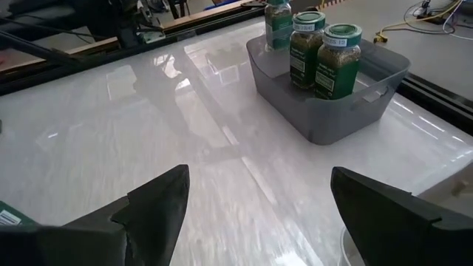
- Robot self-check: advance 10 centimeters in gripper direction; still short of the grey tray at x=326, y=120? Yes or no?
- Yes.
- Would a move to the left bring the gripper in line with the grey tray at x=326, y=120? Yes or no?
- No.
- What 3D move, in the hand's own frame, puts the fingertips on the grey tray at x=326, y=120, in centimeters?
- Right by 9.2 centimeters, down by 2.7 centimeters and forward by 17.1 centimeters.
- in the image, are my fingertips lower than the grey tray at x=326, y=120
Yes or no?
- Yes.
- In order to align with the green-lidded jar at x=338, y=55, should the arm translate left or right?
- Right.
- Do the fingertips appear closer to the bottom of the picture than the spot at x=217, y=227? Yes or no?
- No.
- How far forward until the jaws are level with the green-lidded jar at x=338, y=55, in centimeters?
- About 22.0 centimeters.
